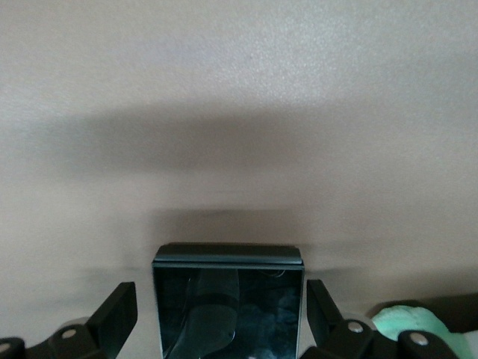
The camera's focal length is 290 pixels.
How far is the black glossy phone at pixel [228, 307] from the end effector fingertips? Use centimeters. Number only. 1.8
